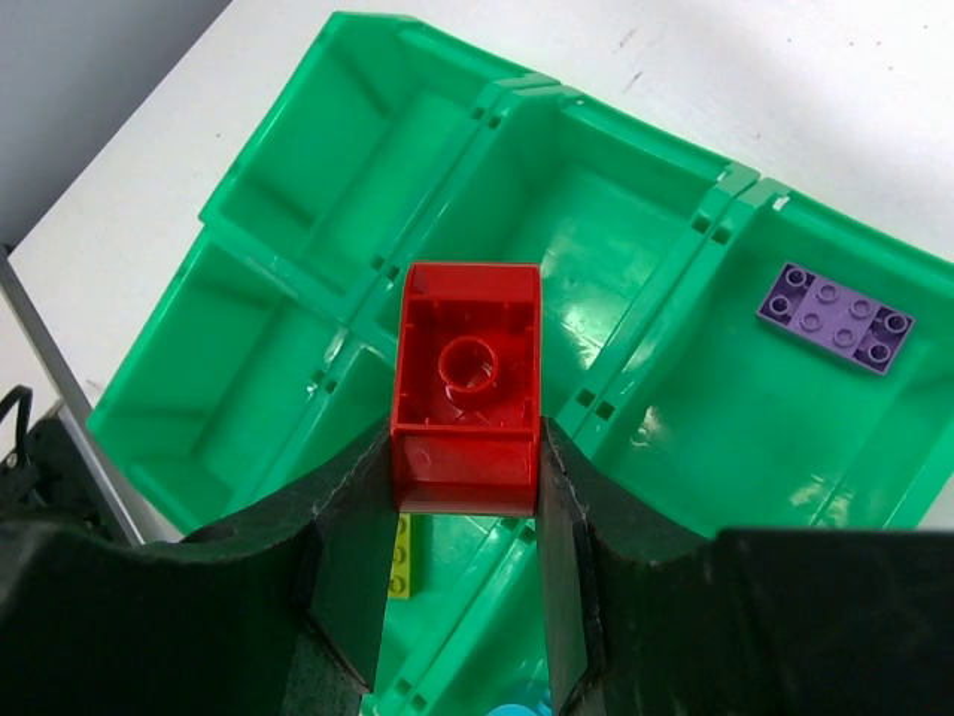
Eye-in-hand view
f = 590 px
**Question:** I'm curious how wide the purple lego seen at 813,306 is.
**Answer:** 0.030 meters.

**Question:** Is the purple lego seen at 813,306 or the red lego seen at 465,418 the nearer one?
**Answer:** The red lego.

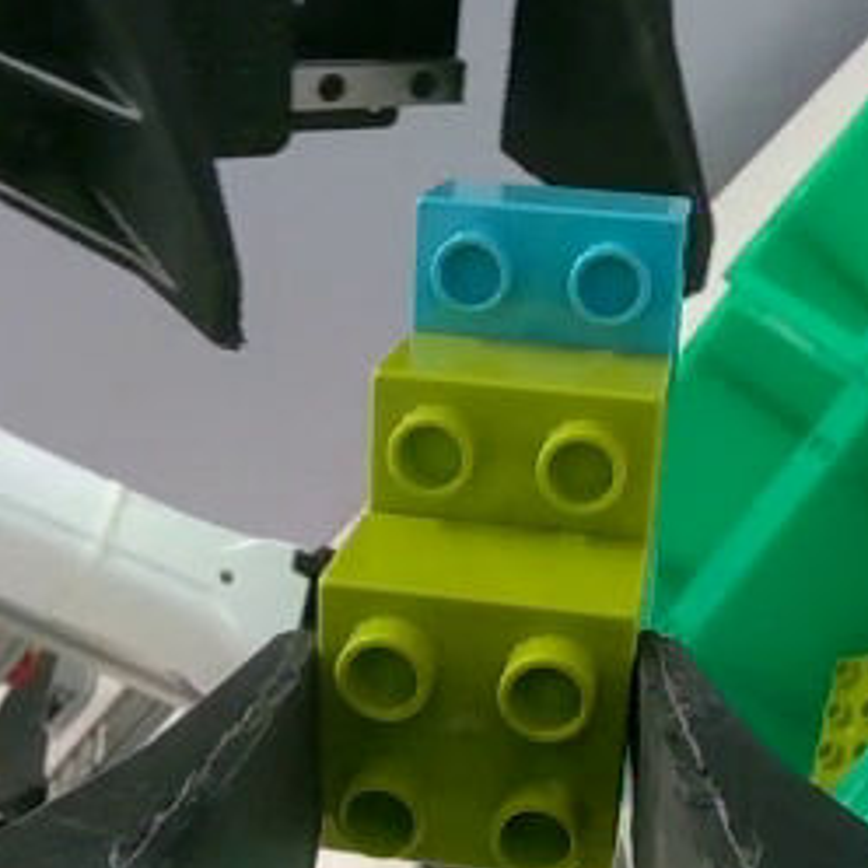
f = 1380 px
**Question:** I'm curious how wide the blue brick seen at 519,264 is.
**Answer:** 0.018 meters.

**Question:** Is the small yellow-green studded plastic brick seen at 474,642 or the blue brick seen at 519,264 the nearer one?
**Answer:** The small yellow-green studded plastic brick.

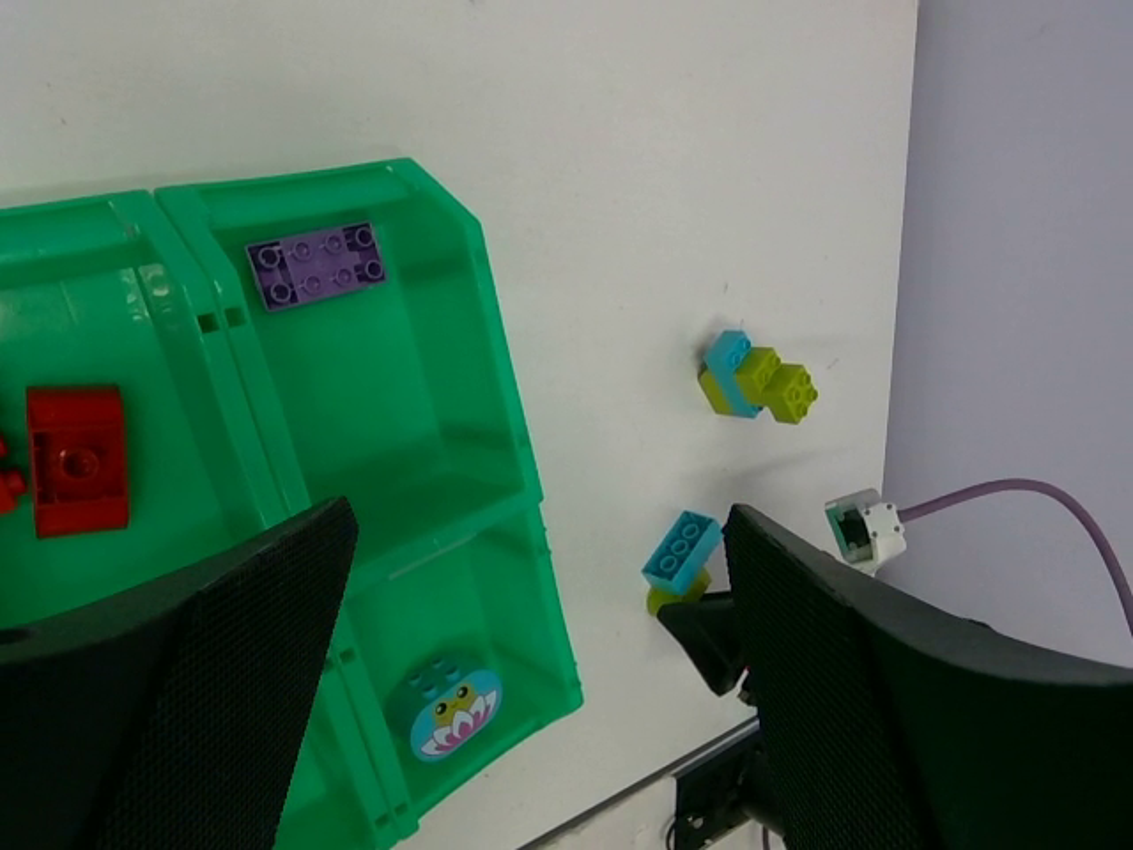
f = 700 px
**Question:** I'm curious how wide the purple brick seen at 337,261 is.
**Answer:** 0.030 meters.

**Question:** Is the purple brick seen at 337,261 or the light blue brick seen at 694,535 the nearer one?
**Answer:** The purple brick.

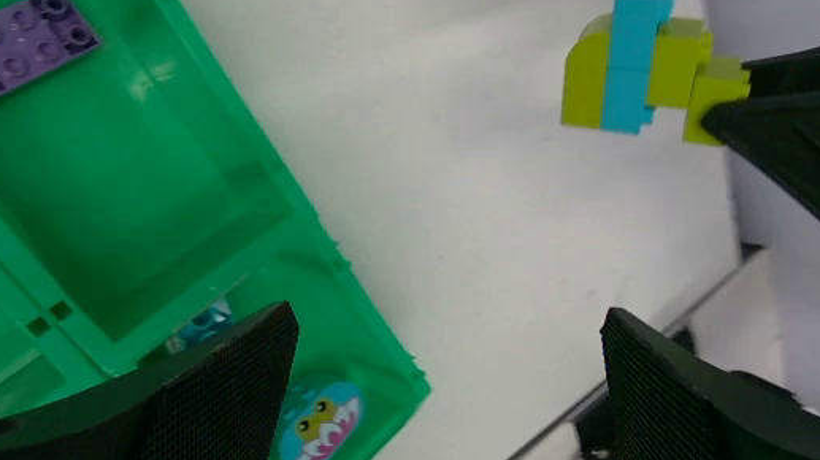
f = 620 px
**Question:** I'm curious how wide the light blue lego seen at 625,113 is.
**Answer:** 0.018 meters.

